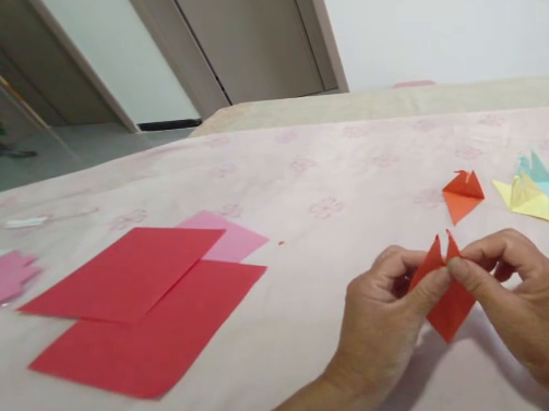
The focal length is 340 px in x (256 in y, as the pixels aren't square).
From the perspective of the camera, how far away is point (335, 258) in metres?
0.433

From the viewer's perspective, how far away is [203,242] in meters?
0.546

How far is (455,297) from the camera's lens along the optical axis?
28.9cm

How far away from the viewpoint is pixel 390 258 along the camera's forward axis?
283 millimetres

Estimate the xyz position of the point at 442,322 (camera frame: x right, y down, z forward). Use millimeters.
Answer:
(138, 131, 301)

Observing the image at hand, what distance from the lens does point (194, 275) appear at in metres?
0.498

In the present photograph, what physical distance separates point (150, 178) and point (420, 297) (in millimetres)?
604

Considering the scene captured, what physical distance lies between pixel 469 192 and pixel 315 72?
6.724 feet

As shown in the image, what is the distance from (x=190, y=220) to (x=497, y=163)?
1.568 feet

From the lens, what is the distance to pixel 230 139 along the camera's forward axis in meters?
0.816

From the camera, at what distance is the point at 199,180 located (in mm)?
687

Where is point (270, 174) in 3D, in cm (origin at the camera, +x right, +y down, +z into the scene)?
(-0.7, -7.1, 64.0)

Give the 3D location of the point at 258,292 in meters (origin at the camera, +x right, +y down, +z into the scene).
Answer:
(-0.008, 0.116, 0.441)

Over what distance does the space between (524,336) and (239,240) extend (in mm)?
372

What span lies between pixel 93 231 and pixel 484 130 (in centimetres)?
66.2

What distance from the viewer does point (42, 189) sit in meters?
0.938

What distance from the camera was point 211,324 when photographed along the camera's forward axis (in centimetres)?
42.9
